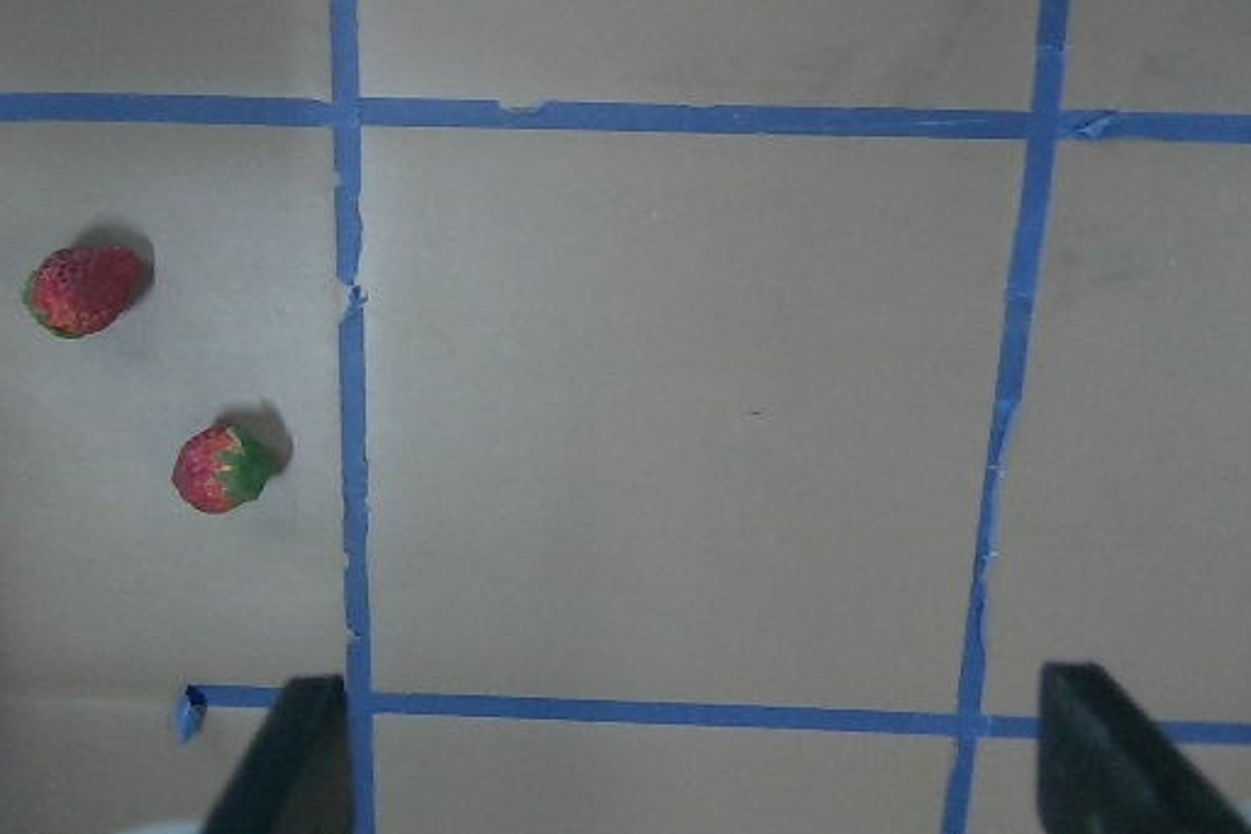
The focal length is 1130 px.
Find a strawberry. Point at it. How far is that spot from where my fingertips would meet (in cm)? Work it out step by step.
Where the fingertips would meet: at (687, 696), depth ≈ 16.0 cm
Strawberry: at (79, 291), depth ≈ 39.0 cm
Forward = object depth − fingertip depth = 39.0 − 16.0 = 23.0 cm
Right of the fingertips ≈ -19.2 cm
Down from the fingertips ≈ -5.7 cm
Total distance = √(forward² + right² + down²) = √(23.0² + (-19.2)² + (-5.7)²) = 30.5 cm
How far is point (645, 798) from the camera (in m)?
0.461
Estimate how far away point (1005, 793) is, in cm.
45.5
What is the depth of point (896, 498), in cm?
42.5
